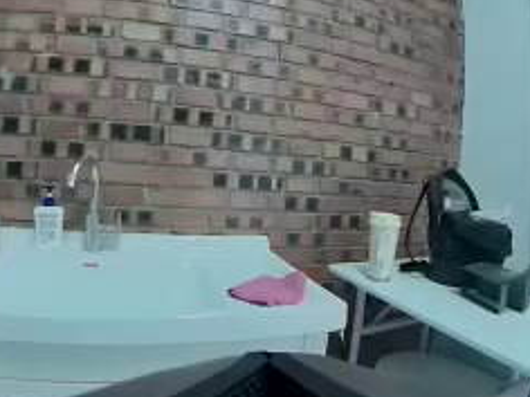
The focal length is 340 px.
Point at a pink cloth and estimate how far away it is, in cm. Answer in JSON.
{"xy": [268, 290], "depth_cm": 68.4}
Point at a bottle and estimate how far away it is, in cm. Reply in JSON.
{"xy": [48, 223], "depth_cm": 79.1}
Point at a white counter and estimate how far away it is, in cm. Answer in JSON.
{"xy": [68, 290], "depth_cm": 56.8}
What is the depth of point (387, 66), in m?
1.188
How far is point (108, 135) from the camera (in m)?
0.898
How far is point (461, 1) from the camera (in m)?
1.309
